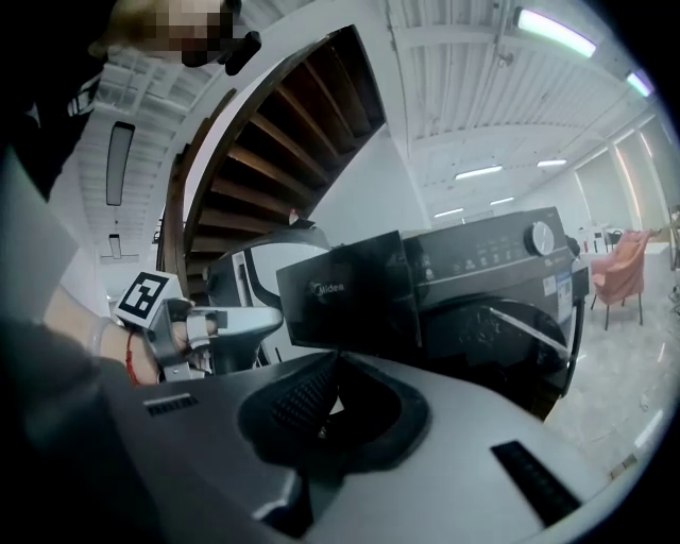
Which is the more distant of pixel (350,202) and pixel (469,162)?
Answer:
pixel (469,162)
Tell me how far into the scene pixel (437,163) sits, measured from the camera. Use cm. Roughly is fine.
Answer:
around 255 centimeters
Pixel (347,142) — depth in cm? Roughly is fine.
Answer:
around 151 centimeters
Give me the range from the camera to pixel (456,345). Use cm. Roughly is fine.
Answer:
around 22 centimeters
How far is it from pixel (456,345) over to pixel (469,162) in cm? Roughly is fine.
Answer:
around 413 centimeters
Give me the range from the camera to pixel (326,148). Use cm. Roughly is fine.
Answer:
around 137 centimeters
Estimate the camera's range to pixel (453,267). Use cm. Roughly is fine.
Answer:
around 26 centimeters
